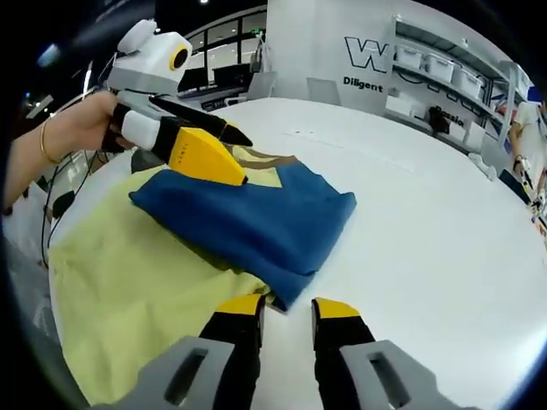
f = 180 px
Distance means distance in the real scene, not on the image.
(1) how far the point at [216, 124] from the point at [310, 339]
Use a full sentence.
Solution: A straight line from the point at [216, 124] to the point at [310, 339] would be 23.4 centimetres long.
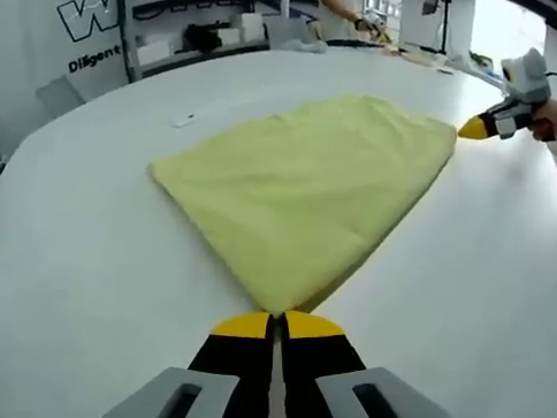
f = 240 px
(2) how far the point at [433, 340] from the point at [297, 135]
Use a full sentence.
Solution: A straight line from the point at [433, 340] to the point at [297, 135] would be 24.0 centimetres long.
